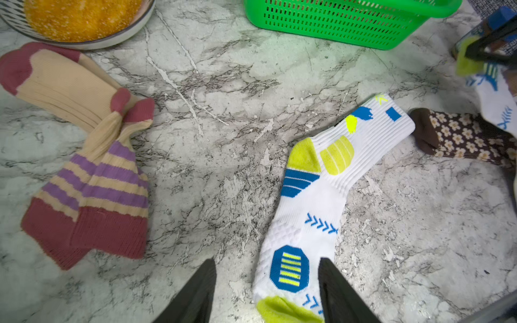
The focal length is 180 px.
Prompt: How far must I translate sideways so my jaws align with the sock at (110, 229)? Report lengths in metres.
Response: left 0.159 m

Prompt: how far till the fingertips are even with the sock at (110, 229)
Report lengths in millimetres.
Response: about 76 mm

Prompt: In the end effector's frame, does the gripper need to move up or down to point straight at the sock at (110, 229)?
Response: down

